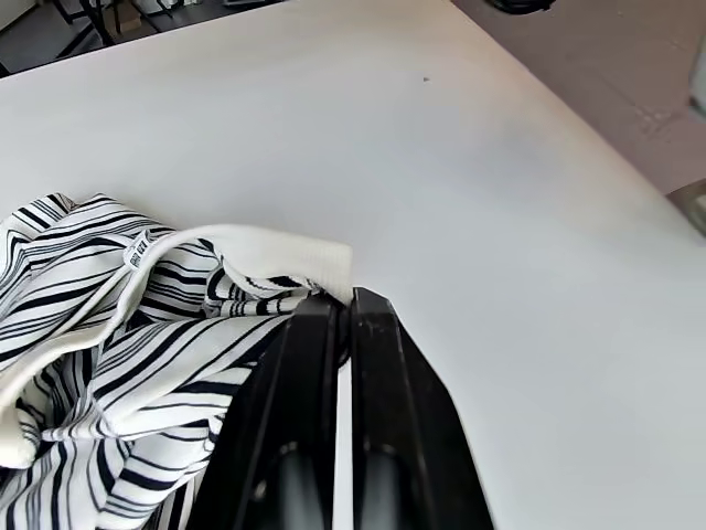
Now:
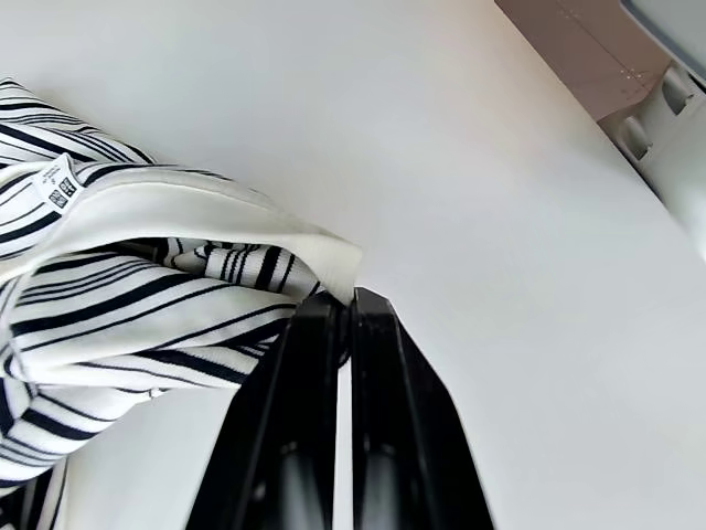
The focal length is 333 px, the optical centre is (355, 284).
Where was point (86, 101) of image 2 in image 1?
[201, 194]
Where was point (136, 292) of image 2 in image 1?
moved
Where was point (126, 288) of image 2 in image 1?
moved
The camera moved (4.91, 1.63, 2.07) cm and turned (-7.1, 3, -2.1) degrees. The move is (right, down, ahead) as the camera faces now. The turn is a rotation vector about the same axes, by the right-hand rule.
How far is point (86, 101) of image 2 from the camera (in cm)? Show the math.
Match in image 1: (201, 194)
Lens distortion: small
Without the rotation = (201, 194) rotated by (7.1, -3, 2.1) degrees = (176, 138)
Disparity in x = 176 - 86 = 90 px
Pixels from centre = 176 - 355 = -179 px
Depth = (focal length * move right - pixels from centre * move ahead) / disparity = (333 * 4.91 - (-179) * 2.07) / 90 = (1635.03 - (-370.53)) / 90 = 2005.56 / 90 = 22.3 cm
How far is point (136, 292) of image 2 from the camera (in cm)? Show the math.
Match in image 1: it moved, so can't triangulate
Depth by eye ≈ 10.3 cm
